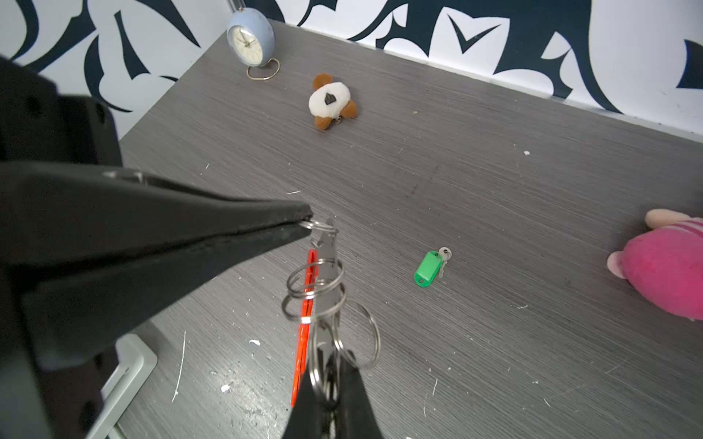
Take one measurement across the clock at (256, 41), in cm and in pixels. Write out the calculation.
True size ≈ 8.8 cm
Endpoints: (235, 53), (273, 32)
Size in pixels = sqrt((273 - 235)^2 + (53 - 32)^2) = 43 px
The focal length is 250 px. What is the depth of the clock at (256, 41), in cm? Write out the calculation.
Distance = focal length * true size / size in pixels = 250 * 8.8 / 43 = 51.2 cm
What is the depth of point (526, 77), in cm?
42.0
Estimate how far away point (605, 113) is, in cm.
38.2
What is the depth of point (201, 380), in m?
0.324
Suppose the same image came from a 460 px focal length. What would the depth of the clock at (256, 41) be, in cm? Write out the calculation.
Distance = focal length * true size / size in pixels = 460 * 8.8 / 43 = 94.1 cm
